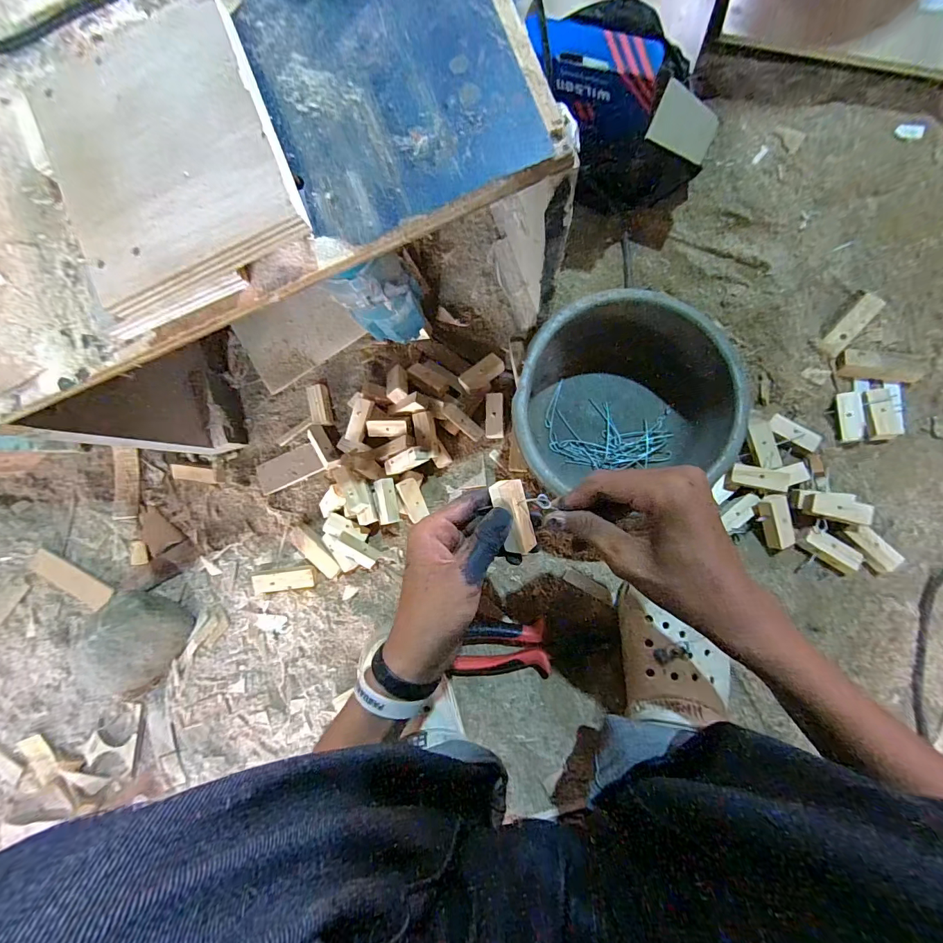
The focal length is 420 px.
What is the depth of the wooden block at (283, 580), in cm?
51.3
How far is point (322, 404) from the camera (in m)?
0.512
